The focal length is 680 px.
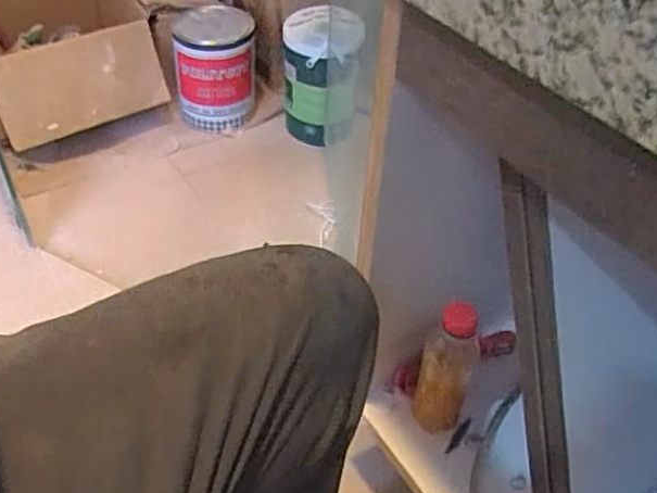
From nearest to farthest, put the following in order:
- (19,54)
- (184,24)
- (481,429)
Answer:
(481,429)
(19,54)
(184,24)

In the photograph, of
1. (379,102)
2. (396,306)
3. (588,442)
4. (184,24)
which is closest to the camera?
(379,102)

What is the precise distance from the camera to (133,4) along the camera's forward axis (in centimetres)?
134.5

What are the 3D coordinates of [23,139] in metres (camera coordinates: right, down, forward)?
(-0.568, -0.197, 1.199)

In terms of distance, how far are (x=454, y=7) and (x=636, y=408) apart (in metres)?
0.422

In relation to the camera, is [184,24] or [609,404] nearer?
[609,404]

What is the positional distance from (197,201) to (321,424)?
87.0 cm

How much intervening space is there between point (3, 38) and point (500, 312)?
3.376 feet

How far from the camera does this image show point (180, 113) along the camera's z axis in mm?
1342

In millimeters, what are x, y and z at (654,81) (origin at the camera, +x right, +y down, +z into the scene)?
(124, -63, 275)

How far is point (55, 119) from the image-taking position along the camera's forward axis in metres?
1.214

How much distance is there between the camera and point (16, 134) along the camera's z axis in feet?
3.915

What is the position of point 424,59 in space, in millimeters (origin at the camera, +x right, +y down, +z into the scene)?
(57, -117, 429)

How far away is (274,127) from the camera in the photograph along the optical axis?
137.4 centimetres

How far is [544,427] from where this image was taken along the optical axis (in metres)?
0.588

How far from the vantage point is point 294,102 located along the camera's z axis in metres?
1.296

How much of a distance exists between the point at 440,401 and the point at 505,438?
0.094 metres

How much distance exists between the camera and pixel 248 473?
0.409 meters

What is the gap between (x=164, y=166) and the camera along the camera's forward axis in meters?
1.276

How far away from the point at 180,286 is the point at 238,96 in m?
0.962

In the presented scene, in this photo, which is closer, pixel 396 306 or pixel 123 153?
pixel 396 306

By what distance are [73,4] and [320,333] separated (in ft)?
4.045

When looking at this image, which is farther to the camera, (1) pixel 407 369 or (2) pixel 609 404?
(1) pixel 407 369
